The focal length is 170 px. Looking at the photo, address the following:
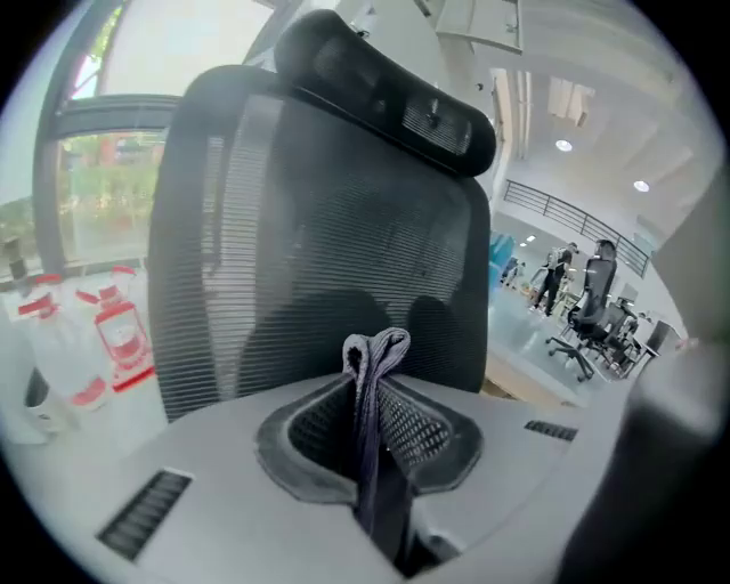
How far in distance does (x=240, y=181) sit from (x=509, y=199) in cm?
815.4

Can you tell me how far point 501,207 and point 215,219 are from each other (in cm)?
811.8

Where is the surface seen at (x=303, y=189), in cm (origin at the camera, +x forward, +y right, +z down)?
(16.1, -6.2, -10.4)

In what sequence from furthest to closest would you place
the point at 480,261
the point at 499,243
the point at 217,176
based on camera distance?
1. the point at 499,243
2. the point at 480,261
3. the point at 217,176

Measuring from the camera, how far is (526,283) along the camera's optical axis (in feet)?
16.87

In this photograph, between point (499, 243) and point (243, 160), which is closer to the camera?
point (243, 160)

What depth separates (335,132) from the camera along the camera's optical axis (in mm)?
173

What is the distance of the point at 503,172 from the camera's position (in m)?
4.22

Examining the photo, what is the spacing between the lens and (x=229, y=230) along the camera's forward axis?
5.13 inches

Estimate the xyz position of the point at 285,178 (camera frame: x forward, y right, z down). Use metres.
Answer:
(0.152, -0.080, -0.115)

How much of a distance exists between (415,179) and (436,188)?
46mm

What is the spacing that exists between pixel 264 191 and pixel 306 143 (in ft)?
0.26

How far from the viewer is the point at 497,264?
2.00 meters

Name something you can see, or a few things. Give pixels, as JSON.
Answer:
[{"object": "dark grey cloth", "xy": [376, 356]}]

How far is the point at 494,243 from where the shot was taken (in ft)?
6.34

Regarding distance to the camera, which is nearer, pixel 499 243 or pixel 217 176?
pixel 217 176

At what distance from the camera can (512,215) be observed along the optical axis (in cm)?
505.6

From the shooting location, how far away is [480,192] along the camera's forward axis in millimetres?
311
